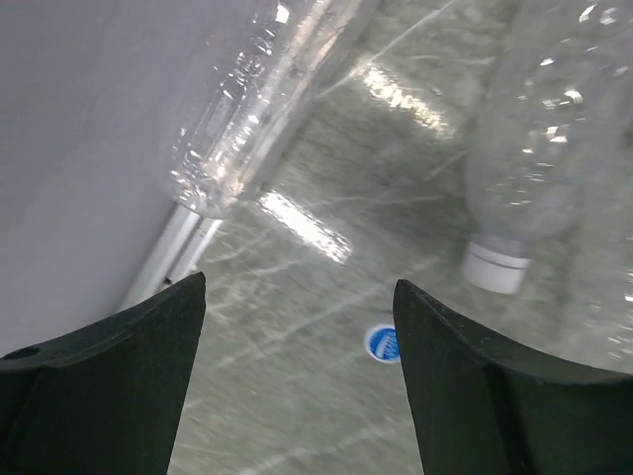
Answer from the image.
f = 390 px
**Question:** I want to know how far pixel (91,414) is from the camera.
**Answer:** Maybe 7.4cm.

**Question:** For this image, determine the depth of pixel (248,36).
**Answer:** Maybe 22.8cm.

**Question:** What's the camera depth reading for pixel (86,126)?
**Answer:** The depth is 16.0cm.

**Question:** Could you estimate how far pixel (68,159) is from the camera?
**Answer:** 16.5cm or so.

**Question:** Pixel (374,108) or pixel (211,228), which one's closer?
**Answer:** Pixel (374,108) sits closer.

**Question:** How far from the camera would you say pixel (588,218) is?
**Answer:** Looks like 22.6cm.

